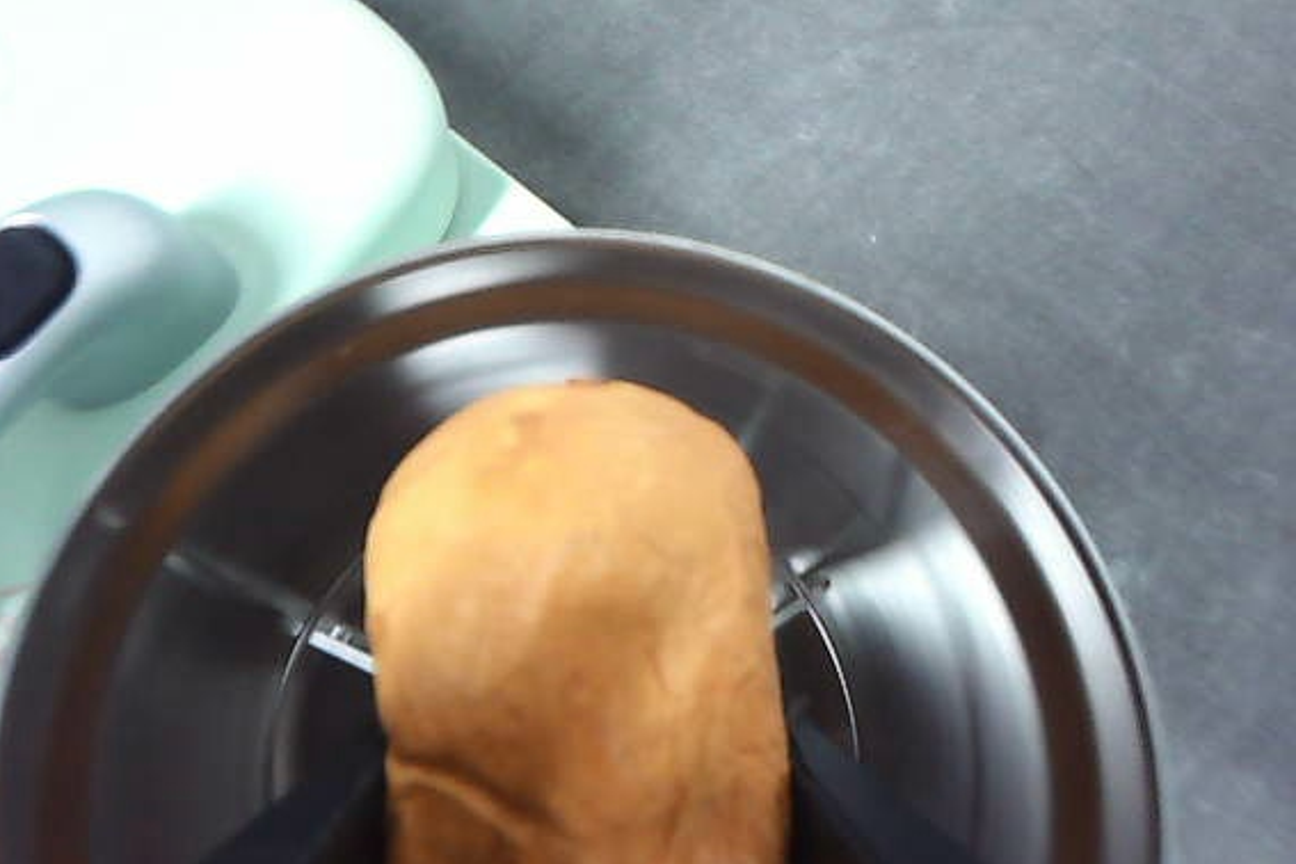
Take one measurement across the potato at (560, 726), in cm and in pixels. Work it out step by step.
Actual span ≈ 3.7 cm
Edges: (386, 738), (783, 711)
Span in pixels = sqrt((783 - 386)^2 + (738 - 711)^2) = 398 px
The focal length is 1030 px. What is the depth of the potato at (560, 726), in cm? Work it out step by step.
Distance = focal length * actual span / span in pixels = 1030 * 3.7 / 398 = 9.6 cm
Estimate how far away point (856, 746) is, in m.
0.180
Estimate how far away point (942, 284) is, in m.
0.298
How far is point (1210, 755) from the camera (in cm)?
28.2
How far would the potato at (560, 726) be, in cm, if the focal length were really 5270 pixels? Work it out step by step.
Distance = focal length * actual span / span in pixels = 5270 * 3.7 / 398 = 49.0 cm
